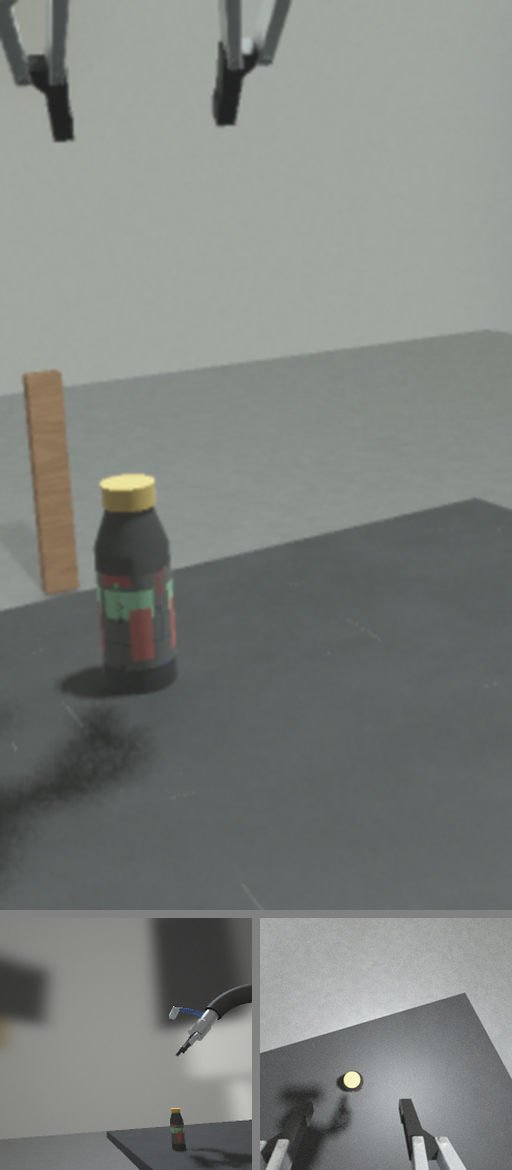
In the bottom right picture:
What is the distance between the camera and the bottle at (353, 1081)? 32.9 cm.
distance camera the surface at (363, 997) 126.5 cm.
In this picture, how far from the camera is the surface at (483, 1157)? 43.3 cm.
